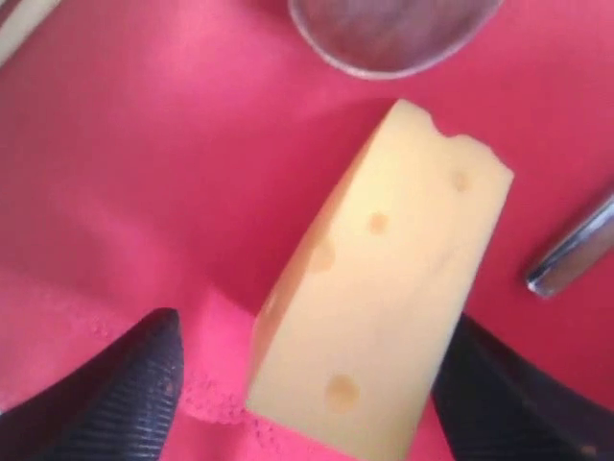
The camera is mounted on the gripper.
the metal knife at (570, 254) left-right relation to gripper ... right
